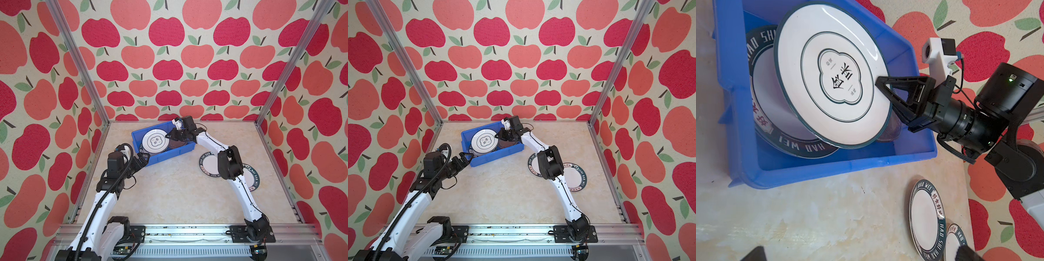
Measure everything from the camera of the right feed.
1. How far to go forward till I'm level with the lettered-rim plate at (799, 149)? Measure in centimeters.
Approximately 16.2 cm.
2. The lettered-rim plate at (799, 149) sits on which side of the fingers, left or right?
Hmm, left.
